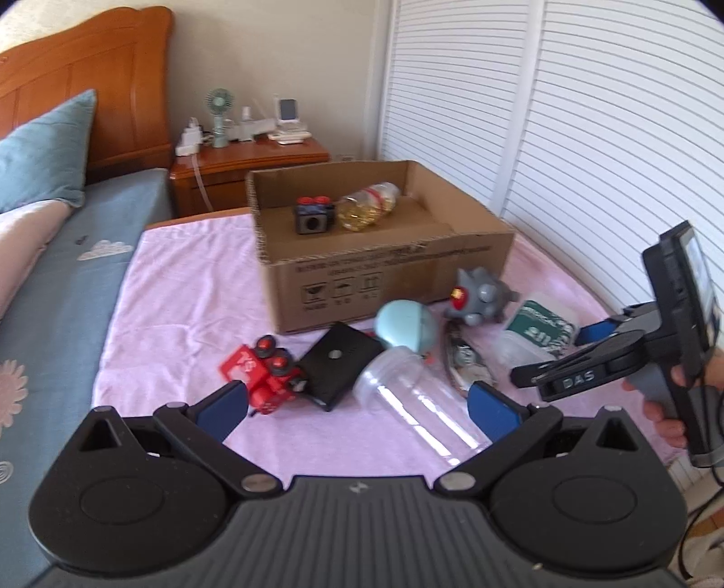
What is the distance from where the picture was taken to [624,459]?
0.174 ft

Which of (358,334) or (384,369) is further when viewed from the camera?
(358,334)

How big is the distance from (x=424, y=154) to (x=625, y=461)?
1.154m

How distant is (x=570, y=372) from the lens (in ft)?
0.604

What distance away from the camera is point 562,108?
19.31 inches

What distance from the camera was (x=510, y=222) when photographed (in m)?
0.721

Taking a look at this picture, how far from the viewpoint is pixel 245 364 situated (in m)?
0.228

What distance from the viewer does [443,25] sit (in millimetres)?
740

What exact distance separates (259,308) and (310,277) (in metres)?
0.085

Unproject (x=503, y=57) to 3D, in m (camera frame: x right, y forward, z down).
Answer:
(0.350, 0.593, -0.593)

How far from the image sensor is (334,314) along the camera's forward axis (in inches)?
11.59

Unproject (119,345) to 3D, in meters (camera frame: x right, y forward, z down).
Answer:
(-0.228, 0.262, 0.040)

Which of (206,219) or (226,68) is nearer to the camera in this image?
(206,219)

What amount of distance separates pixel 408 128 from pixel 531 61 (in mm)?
639

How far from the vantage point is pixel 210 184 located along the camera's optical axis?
0.851 metres

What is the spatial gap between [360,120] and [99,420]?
1.453 m

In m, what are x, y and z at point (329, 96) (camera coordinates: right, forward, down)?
(-0.114, 1.160, -0.827)

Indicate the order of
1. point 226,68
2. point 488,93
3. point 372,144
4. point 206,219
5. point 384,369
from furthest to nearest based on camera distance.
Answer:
point 372,144 → point 226,68 → point 488,93 → point 206,219 → point 384,369

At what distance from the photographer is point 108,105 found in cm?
70.8

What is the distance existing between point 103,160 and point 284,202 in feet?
2.830

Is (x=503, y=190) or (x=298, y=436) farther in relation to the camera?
(x=503, y=190)

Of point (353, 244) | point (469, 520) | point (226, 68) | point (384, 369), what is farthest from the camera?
point (226, 68)

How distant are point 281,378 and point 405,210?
1.119ft
